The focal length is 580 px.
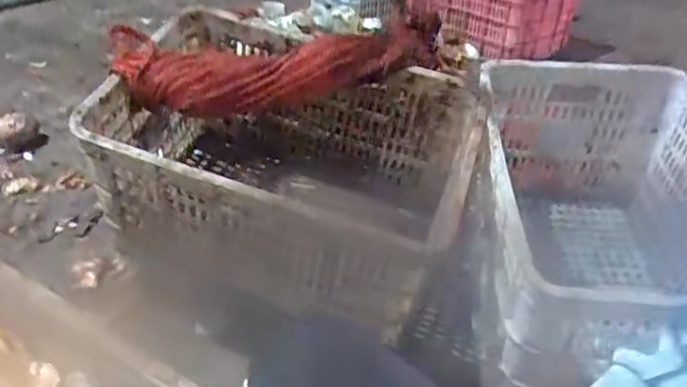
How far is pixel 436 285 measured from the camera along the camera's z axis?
2.811 feet

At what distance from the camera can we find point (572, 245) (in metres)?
1.05

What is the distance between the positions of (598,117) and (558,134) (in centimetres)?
7.6

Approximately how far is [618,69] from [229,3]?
1.33 metres

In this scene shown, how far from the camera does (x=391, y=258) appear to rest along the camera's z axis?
81.2cm

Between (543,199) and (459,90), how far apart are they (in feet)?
1.09

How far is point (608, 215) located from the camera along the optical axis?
1058 mm

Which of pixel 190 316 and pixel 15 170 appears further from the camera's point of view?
pixel 15 170

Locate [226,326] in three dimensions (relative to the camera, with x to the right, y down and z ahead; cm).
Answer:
(-18.8, 21.4, 92.8)

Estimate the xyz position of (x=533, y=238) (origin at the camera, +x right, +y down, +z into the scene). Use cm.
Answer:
(35.0, 8.3, 107.7)

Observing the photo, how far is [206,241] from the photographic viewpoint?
0.82m

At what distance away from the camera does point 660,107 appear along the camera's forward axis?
1177mm

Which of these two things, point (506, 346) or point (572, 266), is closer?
point (506, 346)

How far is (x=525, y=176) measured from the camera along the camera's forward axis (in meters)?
1.17

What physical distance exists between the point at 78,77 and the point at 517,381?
1.27m

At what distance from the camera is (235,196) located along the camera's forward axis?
715 millimetres

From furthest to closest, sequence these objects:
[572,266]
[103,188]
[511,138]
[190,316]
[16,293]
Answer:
[511,138] → [572,266] → [190,316] → [103,188] → [16,293]

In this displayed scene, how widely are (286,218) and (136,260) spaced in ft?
1.03

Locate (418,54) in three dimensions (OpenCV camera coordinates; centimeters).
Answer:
(13.5, -25.2, 105.2)

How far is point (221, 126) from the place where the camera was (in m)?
1.03

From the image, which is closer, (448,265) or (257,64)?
(448,265)

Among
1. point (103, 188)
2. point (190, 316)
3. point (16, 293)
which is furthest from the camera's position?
point (190, 316)

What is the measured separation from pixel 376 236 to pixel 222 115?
0.38 meters
